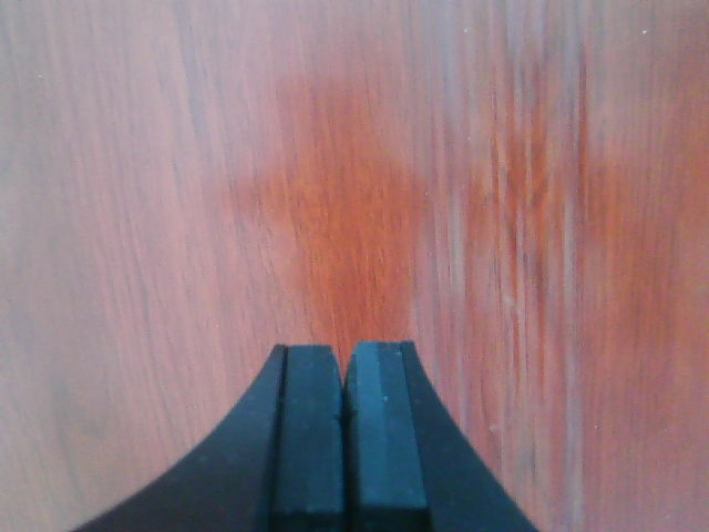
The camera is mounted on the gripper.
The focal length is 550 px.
Out of the point at (408, 292) and the point at (236, 418), the one further from the camera is the point at (408, 292).
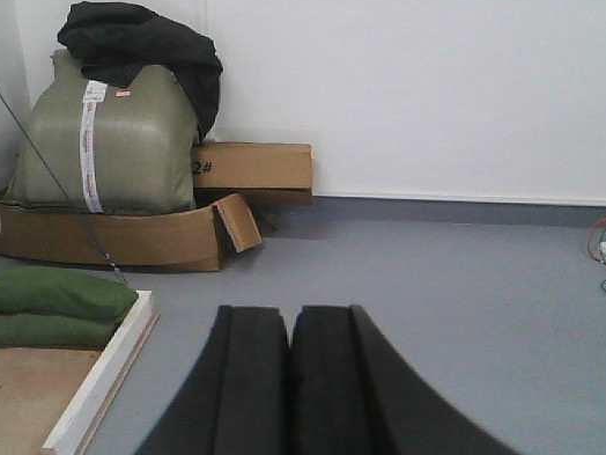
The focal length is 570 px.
Out of the point at (89, 454) and the point at (183, 81), the one further from the camera is the point at (183, 81).
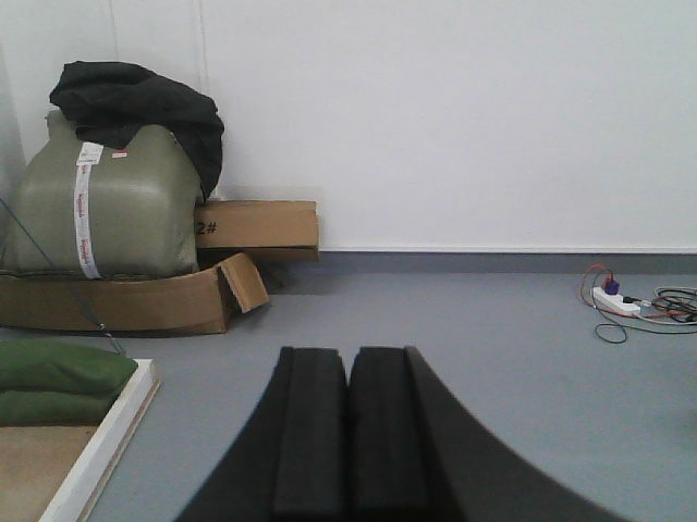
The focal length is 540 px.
Out of the point at (245, 287) and the point at (321, 350), the one further from the camera is the point at (245, 287).
